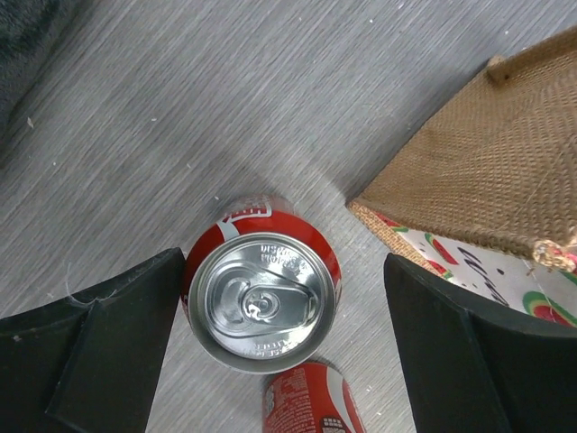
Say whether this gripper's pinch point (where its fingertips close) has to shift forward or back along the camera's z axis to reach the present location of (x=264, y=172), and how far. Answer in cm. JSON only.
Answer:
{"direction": "forward", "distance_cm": 8.4}

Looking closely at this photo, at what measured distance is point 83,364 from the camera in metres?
0.076

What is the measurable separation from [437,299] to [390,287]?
42 mm

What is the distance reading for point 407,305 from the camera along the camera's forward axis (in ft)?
0.396

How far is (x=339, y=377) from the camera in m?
0.243

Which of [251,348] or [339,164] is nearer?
[251,348]

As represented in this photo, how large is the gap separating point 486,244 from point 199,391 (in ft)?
0.730

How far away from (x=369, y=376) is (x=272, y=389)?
75 mm

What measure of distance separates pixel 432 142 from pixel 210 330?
171 mm

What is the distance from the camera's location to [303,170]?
23.6 cm

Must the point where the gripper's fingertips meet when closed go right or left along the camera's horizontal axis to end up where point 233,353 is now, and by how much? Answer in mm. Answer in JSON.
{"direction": "left", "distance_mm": 18}

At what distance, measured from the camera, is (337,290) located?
5.48 inches

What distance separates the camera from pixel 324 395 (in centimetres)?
21.1

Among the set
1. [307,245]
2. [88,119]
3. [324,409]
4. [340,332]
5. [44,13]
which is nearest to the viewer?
[307,245]

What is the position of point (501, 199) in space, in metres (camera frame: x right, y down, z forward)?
(0.075, -0.006, 0.123)

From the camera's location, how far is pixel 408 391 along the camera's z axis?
11.9 cm

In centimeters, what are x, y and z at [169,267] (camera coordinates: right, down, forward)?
(-4.5, 1.9, 13.2)

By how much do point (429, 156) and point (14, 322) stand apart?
0.203 metres

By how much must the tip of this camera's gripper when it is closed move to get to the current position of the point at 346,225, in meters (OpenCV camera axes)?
(0.042, -0.011, 0.094)

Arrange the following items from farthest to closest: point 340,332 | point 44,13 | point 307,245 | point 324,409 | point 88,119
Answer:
point 340,332 > point 88,119 > point 324,409 > point 44,13 > point 307,245

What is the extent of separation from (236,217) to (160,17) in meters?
0.158

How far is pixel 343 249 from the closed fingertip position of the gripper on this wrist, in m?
0.105

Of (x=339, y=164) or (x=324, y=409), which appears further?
(x=339, y=164)

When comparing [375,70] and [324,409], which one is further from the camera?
[375,70]

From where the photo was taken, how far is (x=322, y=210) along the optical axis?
0.241 metres

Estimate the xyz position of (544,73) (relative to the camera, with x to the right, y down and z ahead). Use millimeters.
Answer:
(130, -73, 177)

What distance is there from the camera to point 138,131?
0.733 feet
